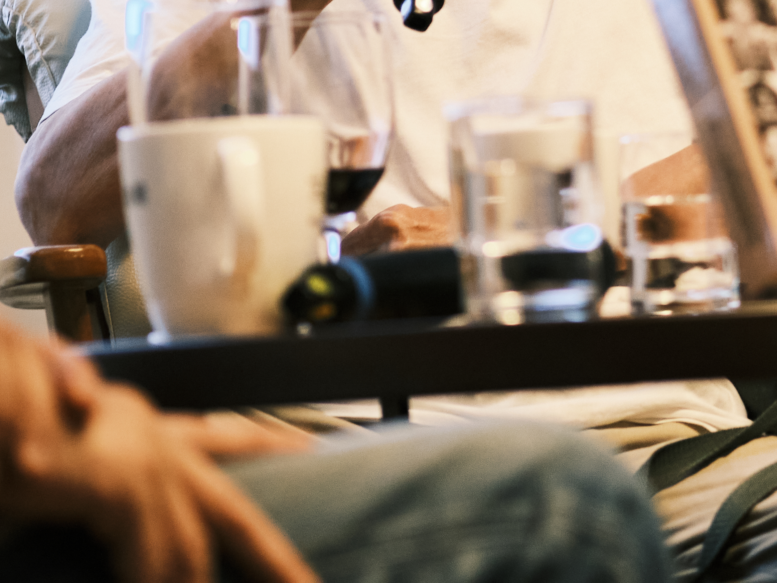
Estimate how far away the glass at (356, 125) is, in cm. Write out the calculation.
Endpoints: (337, 12), (337, 216)
True size ~ 10.9 cm
Apparent size = 216 - 12 = 204 px
Focal length ~ 4340 px
Depth = focal length * true size / apparent size = 4340 * 10.9 / 204 = 231.9 cm
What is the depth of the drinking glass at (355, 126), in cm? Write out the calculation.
Endpoints: (341, 11), (341, 215)
True size ~ 10.9 cm
Apparent size = 215 - 11 = 204 px
Depth = focal length * true size / apparent size = 4340 * 10.9 / 204 = 231.9 cm
